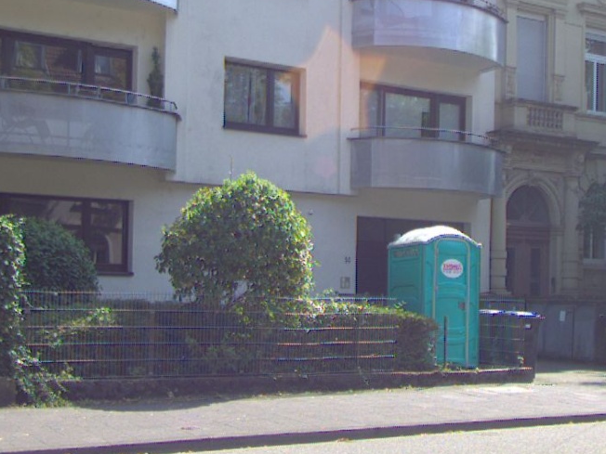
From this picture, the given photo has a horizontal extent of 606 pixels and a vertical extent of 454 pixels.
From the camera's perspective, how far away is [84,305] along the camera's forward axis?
12.1 meters

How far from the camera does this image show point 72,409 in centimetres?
963

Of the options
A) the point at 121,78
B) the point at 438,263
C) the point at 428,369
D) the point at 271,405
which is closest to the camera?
the point at 271,405

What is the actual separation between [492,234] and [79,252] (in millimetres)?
10950

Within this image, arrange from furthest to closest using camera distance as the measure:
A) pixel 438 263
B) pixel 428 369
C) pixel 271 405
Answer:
pixel 438 263 > pixel 428 369 > pixel 271 405

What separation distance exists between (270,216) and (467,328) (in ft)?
14.3

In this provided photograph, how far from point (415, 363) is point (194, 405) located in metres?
4.50

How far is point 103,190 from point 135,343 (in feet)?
19.7

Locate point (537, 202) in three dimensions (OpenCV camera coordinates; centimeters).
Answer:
(600, -57, 2402)

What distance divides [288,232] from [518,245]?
1191 centimetres

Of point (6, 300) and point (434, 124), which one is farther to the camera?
point (434, 124)

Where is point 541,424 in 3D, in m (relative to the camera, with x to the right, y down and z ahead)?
(2.63, 2.12, 10.20)

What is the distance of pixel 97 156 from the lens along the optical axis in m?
17.0

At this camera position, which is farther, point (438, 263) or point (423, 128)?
point (423, 128)

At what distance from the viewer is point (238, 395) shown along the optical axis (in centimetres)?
1098

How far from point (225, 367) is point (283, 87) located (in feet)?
29.3

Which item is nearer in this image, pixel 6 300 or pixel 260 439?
pixel 260 439

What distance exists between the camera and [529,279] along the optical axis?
24235 mm

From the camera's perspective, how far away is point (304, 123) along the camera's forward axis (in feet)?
63.3

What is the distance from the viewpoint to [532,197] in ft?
78.2

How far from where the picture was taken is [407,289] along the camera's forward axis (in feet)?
49.0

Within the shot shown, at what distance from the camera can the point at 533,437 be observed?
9070mm

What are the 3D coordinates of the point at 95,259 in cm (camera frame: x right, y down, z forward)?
(-399, 60, 1732)
